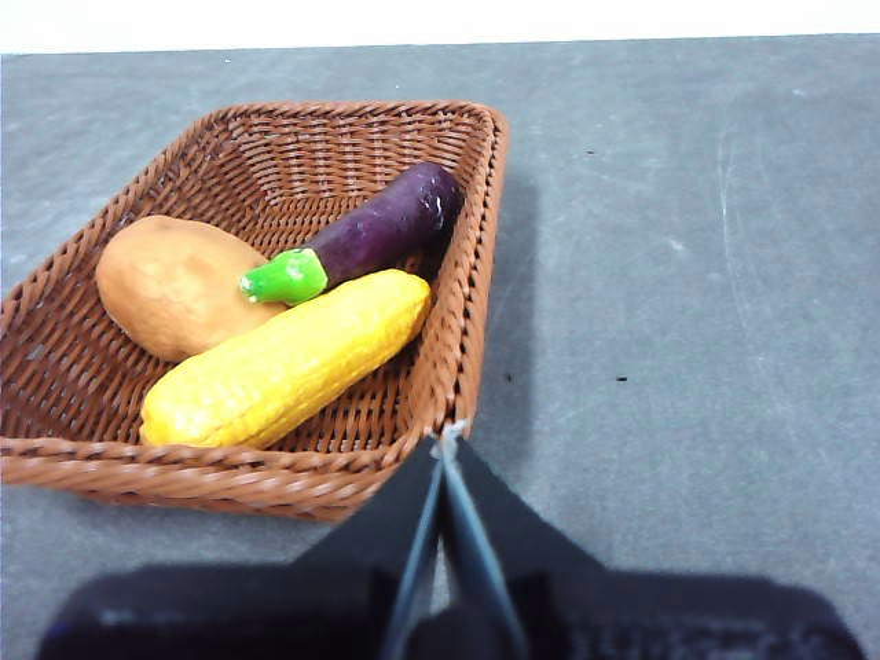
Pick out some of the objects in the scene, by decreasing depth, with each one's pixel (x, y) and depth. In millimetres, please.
- brown wicker basket: [271, 175], 401 mm
- purple eggplant: [418, 206], 312 mm
- yellow corn cob: [252, 388], 221 mm

